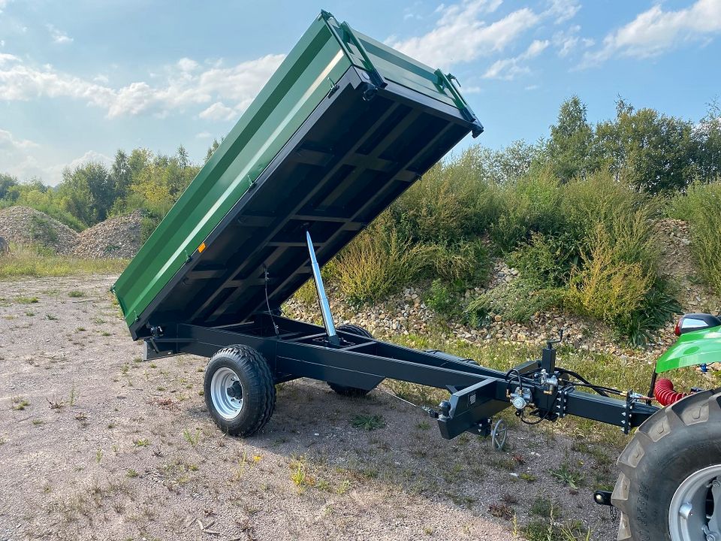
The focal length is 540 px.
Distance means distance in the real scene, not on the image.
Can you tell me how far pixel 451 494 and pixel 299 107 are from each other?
3.07 metres

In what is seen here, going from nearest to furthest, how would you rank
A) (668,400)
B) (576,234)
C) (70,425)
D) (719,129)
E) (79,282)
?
(668,400), (70,425), (576,234), (79,282), (719,129)

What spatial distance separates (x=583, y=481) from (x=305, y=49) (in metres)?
3.89

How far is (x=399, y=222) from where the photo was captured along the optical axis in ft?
34.4

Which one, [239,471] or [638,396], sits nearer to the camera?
[638,396]

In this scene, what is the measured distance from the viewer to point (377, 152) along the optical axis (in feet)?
15.6

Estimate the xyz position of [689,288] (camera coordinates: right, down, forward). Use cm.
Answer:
(524, 28, 856)

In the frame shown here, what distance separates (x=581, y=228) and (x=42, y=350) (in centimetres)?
879

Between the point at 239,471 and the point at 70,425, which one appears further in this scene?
the point at 70,425

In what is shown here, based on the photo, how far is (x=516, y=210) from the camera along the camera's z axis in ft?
32.7

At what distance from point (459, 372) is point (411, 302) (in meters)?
5.68

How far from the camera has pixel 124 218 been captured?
1217 inches

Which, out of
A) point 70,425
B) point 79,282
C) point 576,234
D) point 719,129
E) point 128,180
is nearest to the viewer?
point 70,425

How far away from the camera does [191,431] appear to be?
5023 millimetres

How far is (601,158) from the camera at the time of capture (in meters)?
24.9

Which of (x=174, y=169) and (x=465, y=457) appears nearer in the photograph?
(x=465, y=457)

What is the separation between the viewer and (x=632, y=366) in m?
6.89

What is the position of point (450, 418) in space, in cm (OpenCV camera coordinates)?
(56, 93, 337)

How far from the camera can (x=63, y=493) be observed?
12.5 feet

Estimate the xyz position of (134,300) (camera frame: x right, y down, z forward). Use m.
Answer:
(-2.36, 0.31, 5.59)

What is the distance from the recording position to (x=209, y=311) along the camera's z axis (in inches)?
229

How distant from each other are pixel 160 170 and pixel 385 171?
4470 centimetres

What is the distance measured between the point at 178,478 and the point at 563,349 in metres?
5.67
